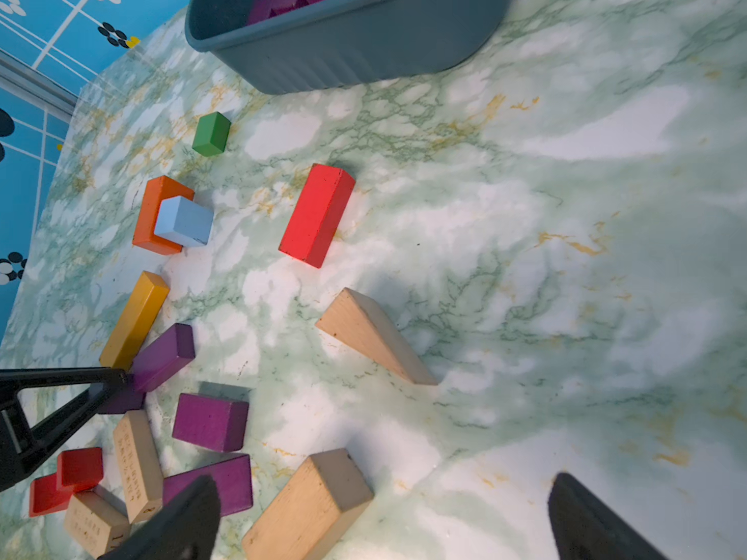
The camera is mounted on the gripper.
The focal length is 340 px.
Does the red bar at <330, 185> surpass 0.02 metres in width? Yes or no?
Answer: yes
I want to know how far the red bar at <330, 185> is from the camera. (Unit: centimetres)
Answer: roughly 21.5 centimetres
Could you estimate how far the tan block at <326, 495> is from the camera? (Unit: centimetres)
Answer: roughly 15.1 centimetres
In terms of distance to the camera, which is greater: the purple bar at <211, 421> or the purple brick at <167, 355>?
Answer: the purple brick
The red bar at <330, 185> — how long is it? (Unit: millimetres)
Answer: roughly 59 millimetres
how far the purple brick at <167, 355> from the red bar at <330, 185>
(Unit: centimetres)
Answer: roughly 17.8 centimetres
